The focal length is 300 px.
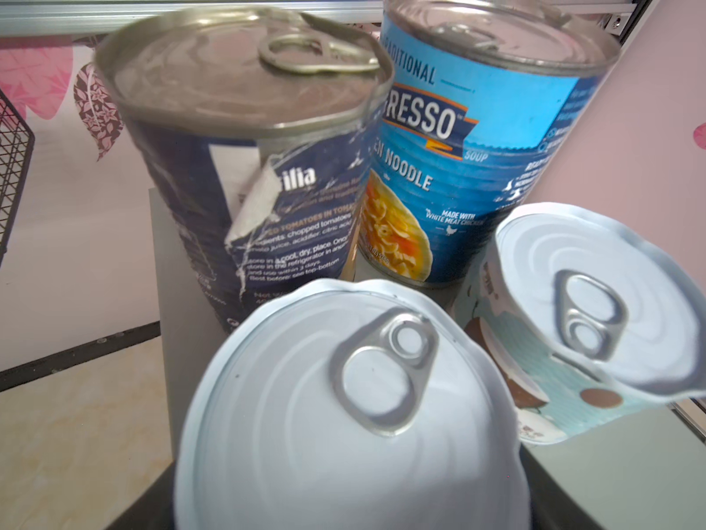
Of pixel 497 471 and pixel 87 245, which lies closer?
pixel 497 471

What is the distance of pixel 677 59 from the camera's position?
0.474m

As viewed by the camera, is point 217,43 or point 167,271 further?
point 167,271

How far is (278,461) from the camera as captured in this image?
0.062 meters

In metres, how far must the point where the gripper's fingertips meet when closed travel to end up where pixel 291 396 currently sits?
0.034

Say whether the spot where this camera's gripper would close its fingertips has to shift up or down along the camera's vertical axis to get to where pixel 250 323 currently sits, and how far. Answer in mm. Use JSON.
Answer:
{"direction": "up", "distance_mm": 33}

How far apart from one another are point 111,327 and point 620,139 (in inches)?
38.30

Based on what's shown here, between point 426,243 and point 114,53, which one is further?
point 426,243

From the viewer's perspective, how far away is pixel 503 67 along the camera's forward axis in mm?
85

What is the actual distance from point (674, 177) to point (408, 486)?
737mm

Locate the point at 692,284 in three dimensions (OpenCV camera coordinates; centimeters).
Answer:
(12.3, 0.6, 10.9)

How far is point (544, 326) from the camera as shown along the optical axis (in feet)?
0.308

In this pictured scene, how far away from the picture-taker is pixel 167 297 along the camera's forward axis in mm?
152

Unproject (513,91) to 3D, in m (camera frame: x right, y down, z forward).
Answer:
(0.049, -0.049, 0.089)

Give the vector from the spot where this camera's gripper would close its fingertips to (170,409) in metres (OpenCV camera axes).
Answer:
(-0.073, 0.009, 0.027)

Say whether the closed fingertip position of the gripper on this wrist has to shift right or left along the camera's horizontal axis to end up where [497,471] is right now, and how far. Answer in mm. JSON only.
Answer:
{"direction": "right", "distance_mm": 34}

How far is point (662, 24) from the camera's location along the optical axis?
1.563 ft

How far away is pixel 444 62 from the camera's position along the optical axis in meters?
0.090

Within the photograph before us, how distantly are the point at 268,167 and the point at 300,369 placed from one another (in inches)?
1.77

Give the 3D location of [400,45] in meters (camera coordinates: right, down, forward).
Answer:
(0.016, -0.069, 0.097)

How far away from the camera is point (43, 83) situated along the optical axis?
26.0 cm

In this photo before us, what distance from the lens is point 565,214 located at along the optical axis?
0.127 metres

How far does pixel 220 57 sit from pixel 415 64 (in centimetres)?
6.0

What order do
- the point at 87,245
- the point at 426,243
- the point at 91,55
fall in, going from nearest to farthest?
the point at 426,243
the point at 91,55
the point at 87,245

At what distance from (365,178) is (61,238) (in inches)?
18.15

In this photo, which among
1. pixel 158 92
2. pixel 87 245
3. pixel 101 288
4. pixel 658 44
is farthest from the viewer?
pixel 658 44

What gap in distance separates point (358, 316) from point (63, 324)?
0.570 m
